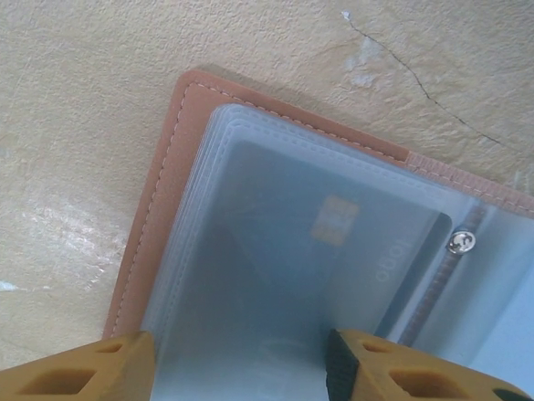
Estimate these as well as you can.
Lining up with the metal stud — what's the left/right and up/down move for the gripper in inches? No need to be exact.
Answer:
Right by 2 inches and up by 1 inch
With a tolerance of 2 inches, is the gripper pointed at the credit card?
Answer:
Yes
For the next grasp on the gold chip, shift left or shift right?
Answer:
Right
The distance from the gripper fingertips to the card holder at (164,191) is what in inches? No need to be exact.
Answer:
2 inches
